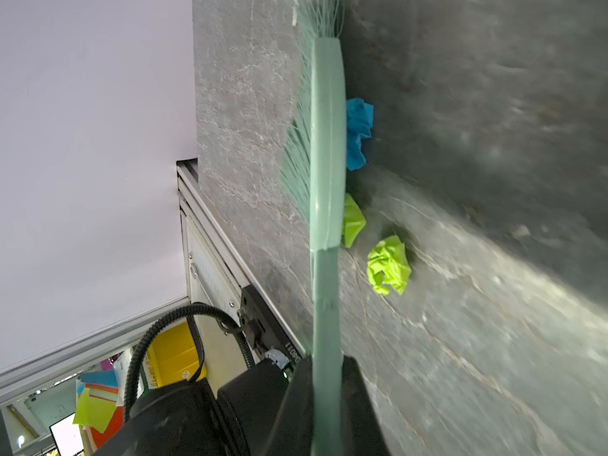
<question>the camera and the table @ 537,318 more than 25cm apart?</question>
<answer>nope</answer>
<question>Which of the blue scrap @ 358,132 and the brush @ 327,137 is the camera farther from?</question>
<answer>The more distant is the blue scrap.</answer>
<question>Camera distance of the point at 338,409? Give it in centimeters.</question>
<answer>Estimated at 7.8cm.</answer>
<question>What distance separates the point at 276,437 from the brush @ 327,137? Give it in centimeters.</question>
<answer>I get 7.4cm.</answer>
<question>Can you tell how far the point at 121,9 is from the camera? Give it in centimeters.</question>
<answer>Approximately 30.8cm.</answer>
